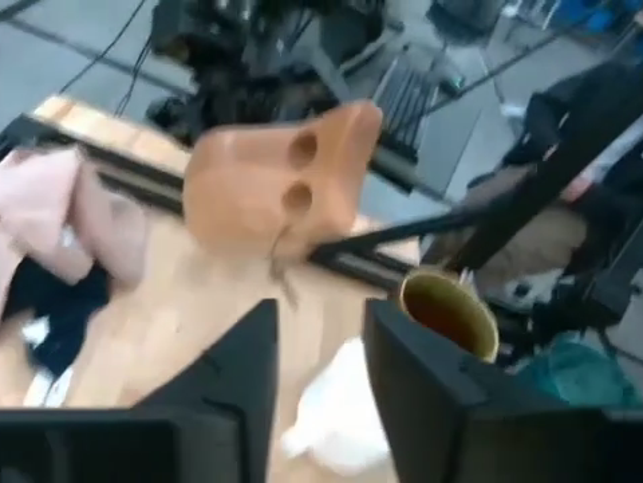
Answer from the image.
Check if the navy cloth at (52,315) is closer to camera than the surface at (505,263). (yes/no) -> yes
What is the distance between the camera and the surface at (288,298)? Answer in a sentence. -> It's 665 mm away.
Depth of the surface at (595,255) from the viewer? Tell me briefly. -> Roughly 1706 mm from the viewpoint.
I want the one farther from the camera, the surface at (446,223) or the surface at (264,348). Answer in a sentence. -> The surface at (446,223), it's more distant.
